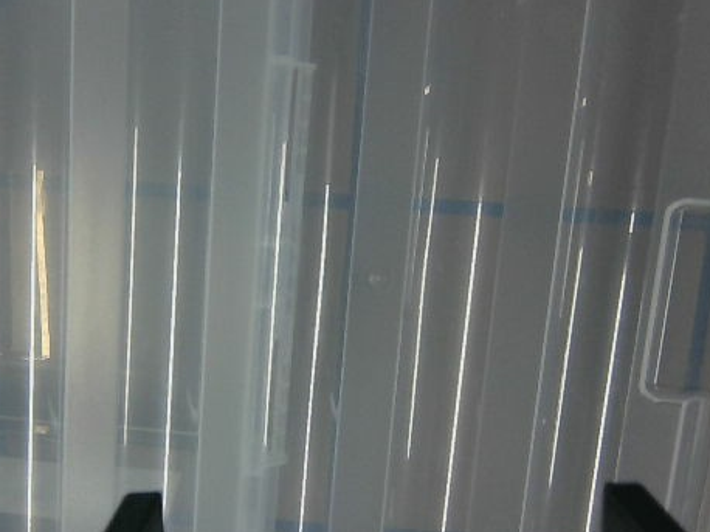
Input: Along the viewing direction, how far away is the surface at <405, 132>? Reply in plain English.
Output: Depth: 18.6 inches.
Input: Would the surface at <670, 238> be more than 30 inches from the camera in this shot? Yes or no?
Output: No
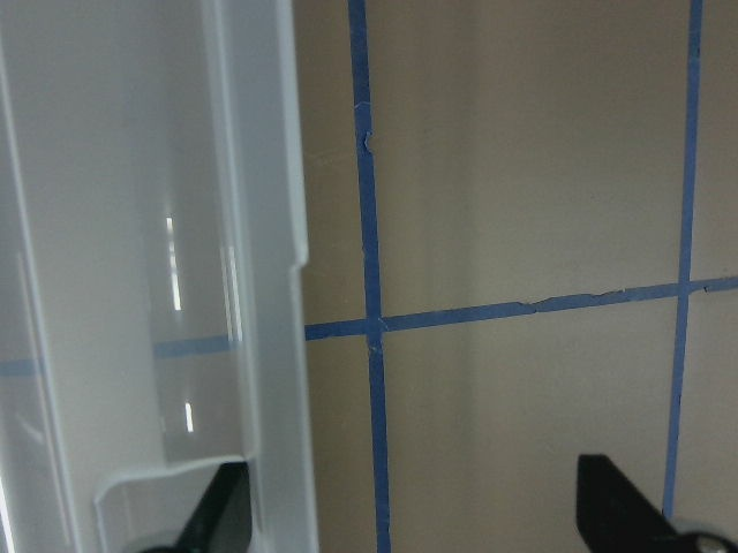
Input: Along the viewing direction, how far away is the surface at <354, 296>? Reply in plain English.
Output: Depth: 13.3 inches.
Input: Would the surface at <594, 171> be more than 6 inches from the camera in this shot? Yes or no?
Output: Yes
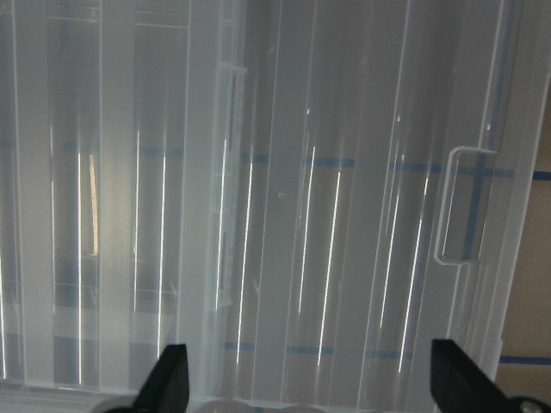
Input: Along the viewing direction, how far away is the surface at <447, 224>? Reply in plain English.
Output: Depth: 18.9 inches.
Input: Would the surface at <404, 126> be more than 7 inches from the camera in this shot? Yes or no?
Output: Yes
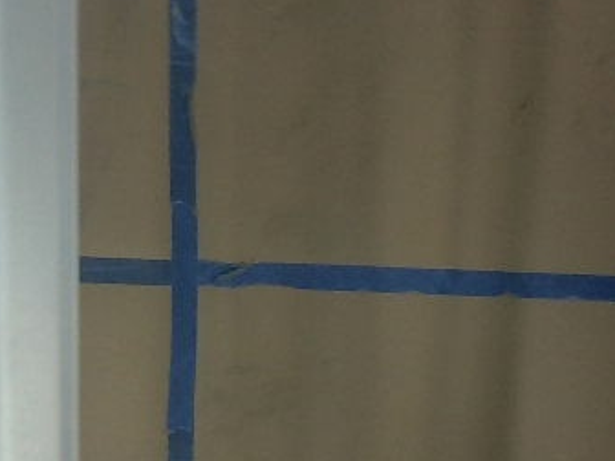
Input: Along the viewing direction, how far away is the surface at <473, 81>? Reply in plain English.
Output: Depth: 12.4 inches.
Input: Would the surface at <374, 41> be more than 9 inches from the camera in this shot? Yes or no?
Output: Yes
